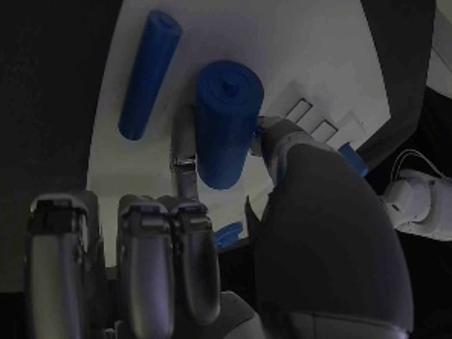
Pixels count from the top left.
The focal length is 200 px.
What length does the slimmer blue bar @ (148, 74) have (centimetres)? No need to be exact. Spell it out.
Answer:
Five centimetres
